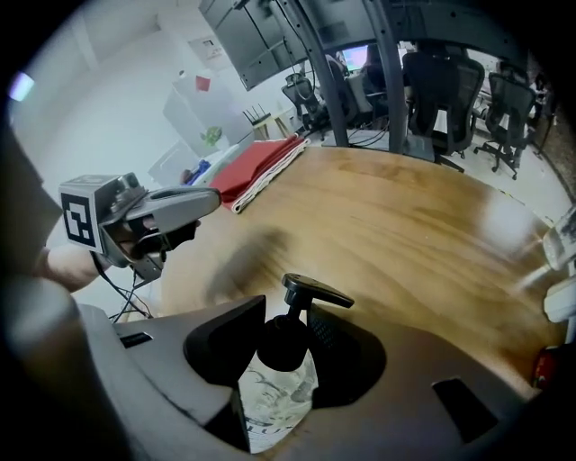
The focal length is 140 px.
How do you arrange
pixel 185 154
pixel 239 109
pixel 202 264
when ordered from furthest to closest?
pixel 239 109 → pixel 185 154 → pixel 202 264

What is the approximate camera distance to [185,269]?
0.980 ft

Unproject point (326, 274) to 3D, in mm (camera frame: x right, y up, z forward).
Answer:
(52, -57, 168)

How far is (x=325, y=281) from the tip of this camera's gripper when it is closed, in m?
0.081

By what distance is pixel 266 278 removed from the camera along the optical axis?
0.199 m

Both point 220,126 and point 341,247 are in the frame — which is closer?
point 341,247

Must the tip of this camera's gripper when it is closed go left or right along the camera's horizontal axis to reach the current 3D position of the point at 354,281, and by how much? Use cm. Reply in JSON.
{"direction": "right", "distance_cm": 8.9}

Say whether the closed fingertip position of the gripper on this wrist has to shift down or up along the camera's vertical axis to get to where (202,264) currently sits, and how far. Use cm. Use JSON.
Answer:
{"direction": "down", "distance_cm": 2.5}

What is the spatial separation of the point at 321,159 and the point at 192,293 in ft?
1.444

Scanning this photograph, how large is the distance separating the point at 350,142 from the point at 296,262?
593mm

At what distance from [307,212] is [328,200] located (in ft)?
0.147

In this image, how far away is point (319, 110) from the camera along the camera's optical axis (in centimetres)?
179.9

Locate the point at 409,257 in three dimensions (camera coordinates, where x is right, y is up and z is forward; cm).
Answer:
(15.4, -3.3, 13.3)

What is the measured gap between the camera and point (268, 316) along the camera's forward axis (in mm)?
166

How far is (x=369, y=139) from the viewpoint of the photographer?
0.483 m

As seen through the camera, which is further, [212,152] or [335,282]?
[212,152]

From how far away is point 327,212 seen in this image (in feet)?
0.735

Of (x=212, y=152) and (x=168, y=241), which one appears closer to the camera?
(x=168, y=241)

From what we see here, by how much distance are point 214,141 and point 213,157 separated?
17.1 cm

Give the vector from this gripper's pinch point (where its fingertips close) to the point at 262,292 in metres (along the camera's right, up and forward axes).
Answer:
(-0.029, -0.038, 0.083)

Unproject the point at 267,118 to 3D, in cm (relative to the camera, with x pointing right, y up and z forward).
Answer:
(-24.6, 147.5, 147.7)

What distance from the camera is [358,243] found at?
172mm

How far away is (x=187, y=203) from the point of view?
129mm

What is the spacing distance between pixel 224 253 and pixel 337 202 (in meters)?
0.246

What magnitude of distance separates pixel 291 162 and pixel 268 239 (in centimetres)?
25.9

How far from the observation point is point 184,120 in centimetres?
96.3

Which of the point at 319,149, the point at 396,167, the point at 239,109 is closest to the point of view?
the point at 396,167
